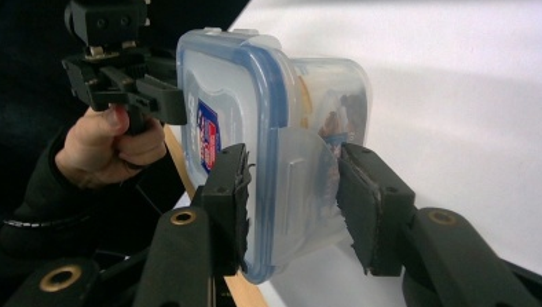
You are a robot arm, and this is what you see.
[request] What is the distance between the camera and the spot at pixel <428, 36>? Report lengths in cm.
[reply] 19.2
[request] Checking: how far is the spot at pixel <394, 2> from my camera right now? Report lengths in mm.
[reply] 229
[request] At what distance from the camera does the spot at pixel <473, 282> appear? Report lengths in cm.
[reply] 5.2
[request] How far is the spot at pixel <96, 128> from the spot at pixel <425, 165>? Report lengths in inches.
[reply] 9.7
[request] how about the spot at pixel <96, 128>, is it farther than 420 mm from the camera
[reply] No
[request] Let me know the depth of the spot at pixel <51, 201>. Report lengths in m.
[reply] 0.324
